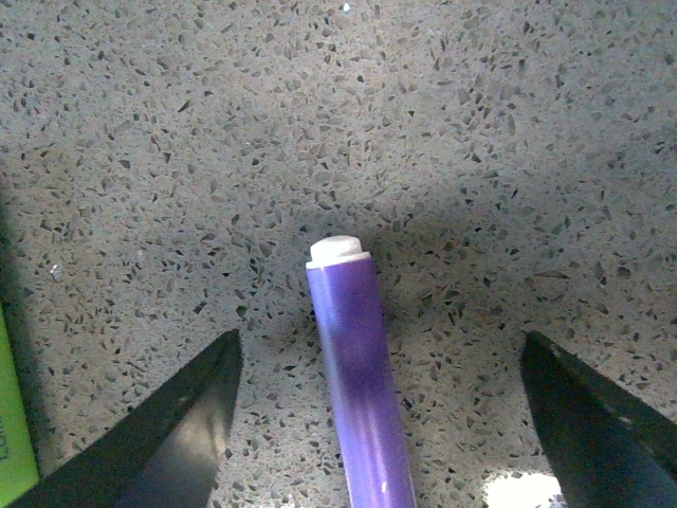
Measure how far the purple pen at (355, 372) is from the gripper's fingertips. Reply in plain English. That's about 9 mm.
